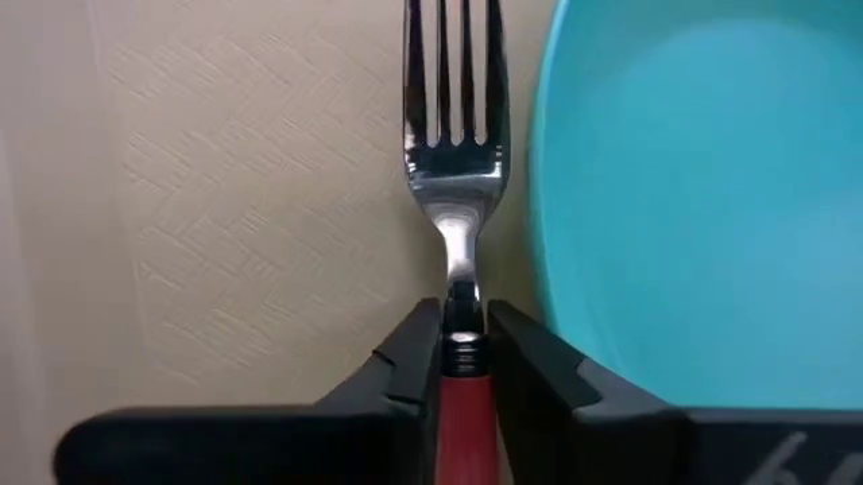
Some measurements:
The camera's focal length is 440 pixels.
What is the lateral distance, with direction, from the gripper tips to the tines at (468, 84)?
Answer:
0.2 cm left.
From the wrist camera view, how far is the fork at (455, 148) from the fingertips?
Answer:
4.3 cm.
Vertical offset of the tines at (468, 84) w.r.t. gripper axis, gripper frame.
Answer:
5.6 cm up.
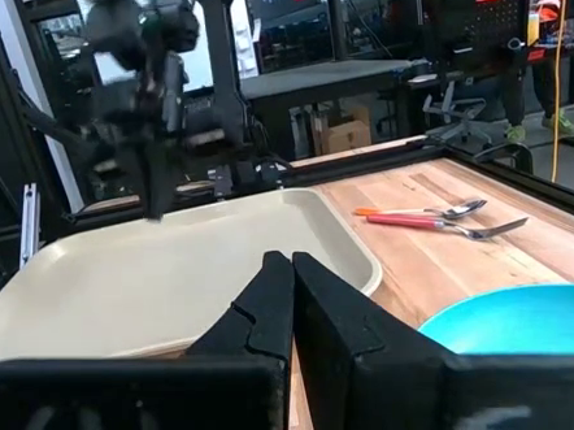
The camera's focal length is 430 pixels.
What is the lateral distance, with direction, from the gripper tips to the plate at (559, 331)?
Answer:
22.3 cm right.
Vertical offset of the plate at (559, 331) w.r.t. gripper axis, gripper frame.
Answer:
15.1 cm down.
